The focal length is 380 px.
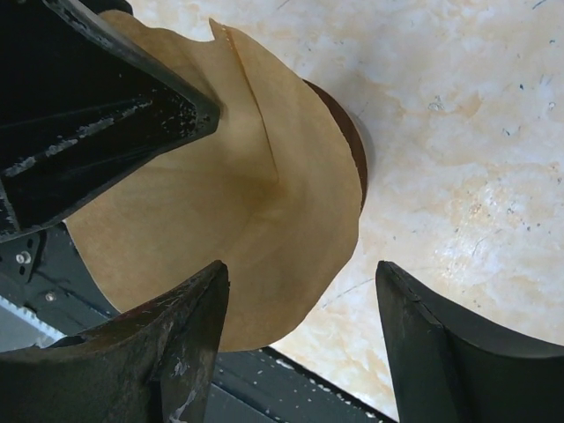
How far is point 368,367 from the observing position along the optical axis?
35.0 centimetres

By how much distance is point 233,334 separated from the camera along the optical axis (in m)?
0.148

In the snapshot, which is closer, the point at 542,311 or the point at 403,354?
the point at 403,354

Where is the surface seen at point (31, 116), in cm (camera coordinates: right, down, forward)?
(-6.2, -2.4, 10.0)

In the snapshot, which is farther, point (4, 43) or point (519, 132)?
point (519, 132)

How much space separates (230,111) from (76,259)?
350 mm

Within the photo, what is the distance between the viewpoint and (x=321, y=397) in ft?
1.210

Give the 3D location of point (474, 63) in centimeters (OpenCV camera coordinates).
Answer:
(14.6, -11.2, 27.6)

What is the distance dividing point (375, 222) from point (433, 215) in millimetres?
48

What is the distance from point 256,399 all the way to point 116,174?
1.095 ft

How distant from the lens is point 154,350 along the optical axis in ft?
0.259

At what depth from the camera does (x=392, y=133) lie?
0.996 feet

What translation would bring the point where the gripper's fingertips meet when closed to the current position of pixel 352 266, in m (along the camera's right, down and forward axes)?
(0.054, 0.028, 0.187)

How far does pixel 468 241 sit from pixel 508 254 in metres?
0.033

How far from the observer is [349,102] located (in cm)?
30.9

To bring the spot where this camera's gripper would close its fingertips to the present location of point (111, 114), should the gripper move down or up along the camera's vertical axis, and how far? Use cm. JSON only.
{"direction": "up", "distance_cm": 4.9}

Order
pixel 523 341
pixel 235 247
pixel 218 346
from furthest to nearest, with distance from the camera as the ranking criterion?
pixel 235 247 > pixel 218 346 > pixel 523 341

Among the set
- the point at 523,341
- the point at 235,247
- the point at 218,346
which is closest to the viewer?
the point at 523,341

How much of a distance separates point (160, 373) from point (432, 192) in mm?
271

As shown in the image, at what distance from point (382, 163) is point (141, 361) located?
0.887 ft

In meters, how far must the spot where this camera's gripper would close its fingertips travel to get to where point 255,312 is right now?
0.026

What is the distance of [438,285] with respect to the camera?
0.316 meters

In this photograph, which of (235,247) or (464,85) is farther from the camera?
(464,85)

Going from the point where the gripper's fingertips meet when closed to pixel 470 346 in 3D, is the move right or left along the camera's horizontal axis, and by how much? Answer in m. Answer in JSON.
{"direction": "right", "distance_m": 0.024}

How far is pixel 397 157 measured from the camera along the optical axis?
30.6 centimetres

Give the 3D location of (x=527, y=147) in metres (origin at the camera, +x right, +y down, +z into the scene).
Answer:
(0.188, -0.049, 0.275)

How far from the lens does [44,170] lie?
11.1 cm
